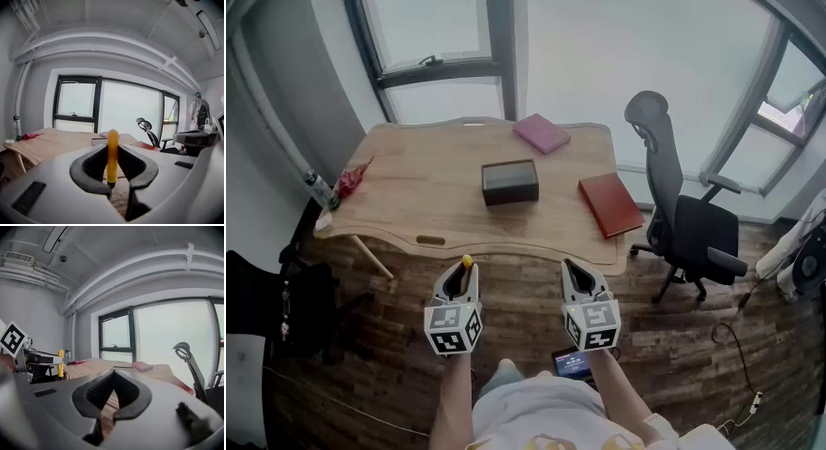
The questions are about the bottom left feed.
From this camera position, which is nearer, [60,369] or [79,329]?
[60,369]

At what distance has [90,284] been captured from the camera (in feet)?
2.846

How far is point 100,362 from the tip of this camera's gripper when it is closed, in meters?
1.044

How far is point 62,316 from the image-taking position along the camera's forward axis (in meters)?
1.917

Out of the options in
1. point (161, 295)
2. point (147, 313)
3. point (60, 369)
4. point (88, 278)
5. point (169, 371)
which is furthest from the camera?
point (88, 278)

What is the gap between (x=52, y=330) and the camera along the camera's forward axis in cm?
167.1

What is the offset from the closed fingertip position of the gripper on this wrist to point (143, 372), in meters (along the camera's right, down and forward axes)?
(0.330, 0.305, 0.492)

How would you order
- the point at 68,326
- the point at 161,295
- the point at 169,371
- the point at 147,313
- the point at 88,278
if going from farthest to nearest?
the point at 68,326 > the point at 88,278 > the point at 147,313 > the point at 161,295 > the point at 169,371

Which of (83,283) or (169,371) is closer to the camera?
(169,371)

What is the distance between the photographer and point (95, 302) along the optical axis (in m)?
1.507

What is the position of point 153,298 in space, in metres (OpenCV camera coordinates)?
(0.739, -0.707, 0.948)

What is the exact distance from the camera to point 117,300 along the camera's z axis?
1153mm

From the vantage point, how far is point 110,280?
0.836 meters

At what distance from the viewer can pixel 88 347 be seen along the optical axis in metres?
1.606

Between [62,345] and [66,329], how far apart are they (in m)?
0.554

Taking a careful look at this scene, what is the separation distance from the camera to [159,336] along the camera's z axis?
41.11 inches

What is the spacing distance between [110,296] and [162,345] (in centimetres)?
140.3

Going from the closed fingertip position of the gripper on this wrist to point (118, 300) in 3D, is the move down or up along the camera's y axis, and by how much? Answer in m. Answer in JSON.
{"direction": "up", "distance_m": 0.761}

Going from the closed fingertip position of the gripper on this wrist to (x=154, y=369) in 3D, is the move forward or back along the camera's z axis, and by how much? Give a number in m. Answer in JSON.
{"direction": "forward", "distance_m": 0.511}

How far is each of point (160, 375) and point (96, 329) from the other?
161.3cm

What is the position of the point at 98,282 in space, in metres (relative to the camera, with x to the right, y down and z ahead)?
(-0.261, -1.020, 0.997)

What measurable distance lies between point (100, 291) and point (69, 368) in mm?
1339

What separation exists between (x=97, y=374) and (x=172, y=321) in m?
1.417

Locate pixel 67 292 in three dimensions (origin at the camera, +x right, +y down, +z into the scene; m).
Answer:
(-1.506, -1.505, 1.709)

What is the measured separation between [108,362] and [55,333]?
193.6 centimetres

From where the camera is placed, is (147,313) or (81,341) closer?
(147,313)

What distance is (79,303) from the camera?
1.355 m
